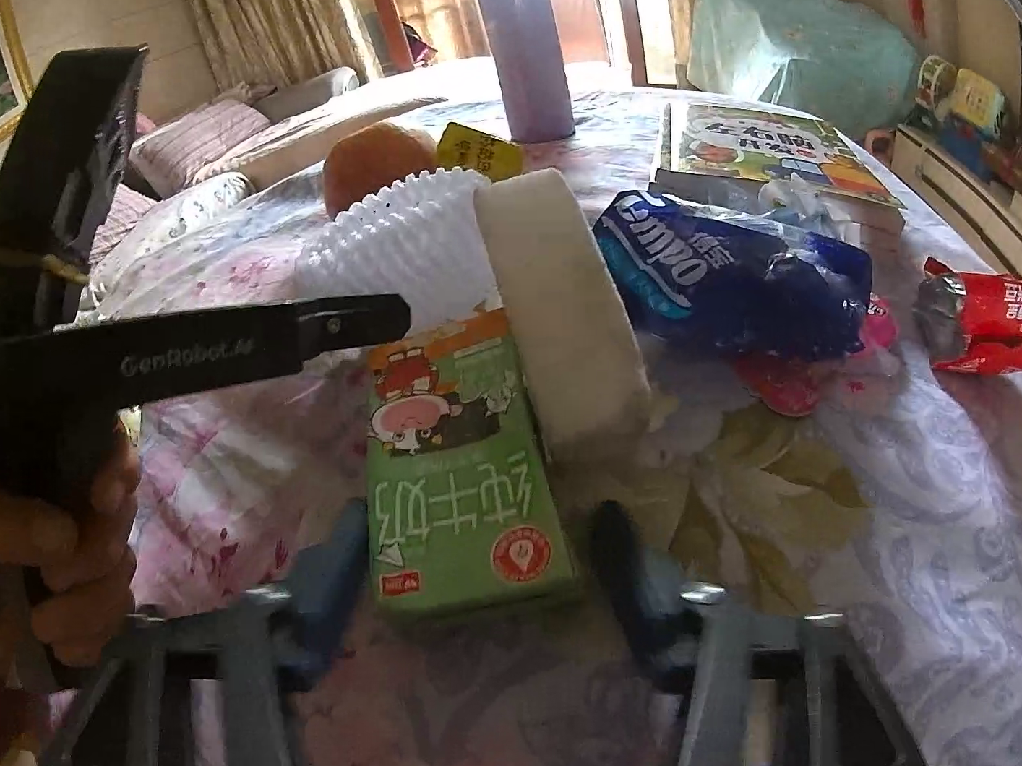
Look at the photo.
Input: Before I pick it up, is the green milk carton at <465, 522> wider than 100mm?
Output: Nope.
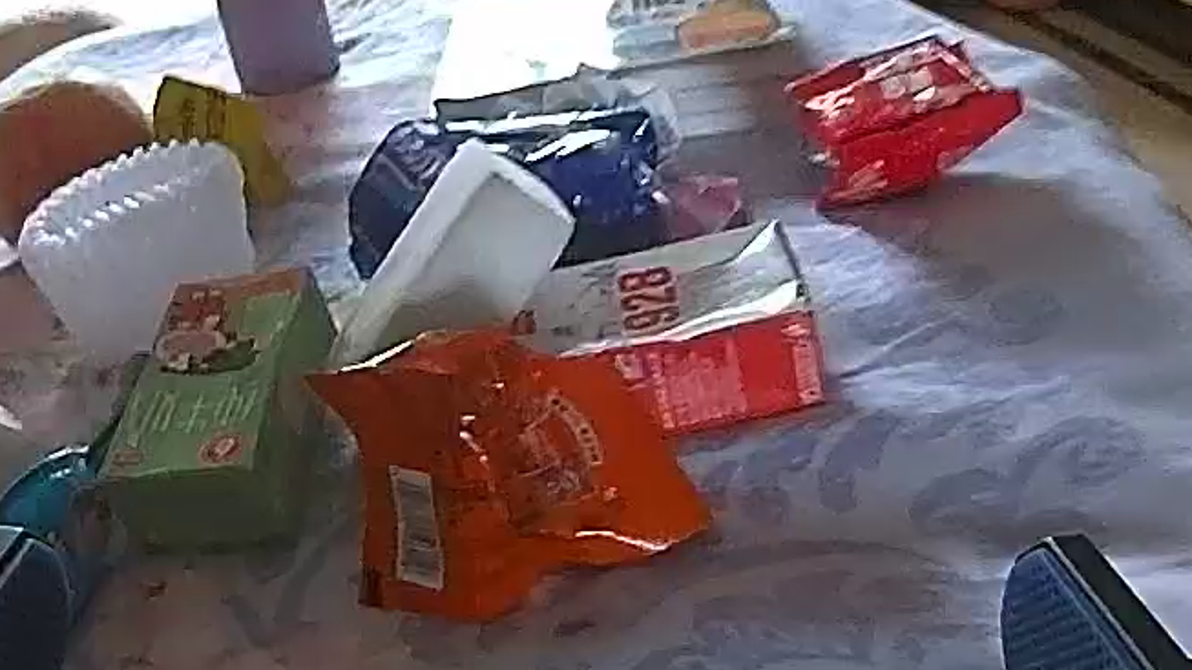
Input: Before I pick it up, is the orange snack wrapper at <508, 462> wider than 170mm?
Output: Nope.
